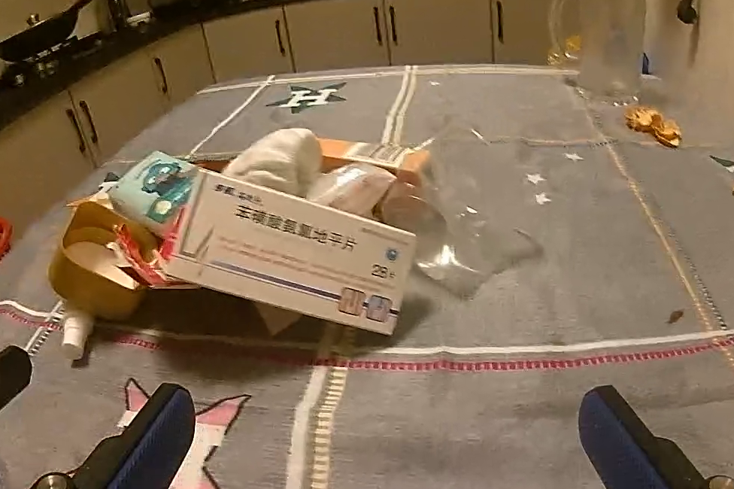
Question: In this image, is the white printed box @ <247, 241> narrower than 10 cm? Return a boolean.
Answer: true

Question: The white printed box @ <247, 241> — how long is it? Report lengths in cm. Tell me briefly.
Answer: Roughly 11.0 cm at its longest.

Question: Quick one: depth of the white printed box @ <247, 241>? Report lengths in cm. Tell me briefly.
Answer: 20.1 cm, roughly.

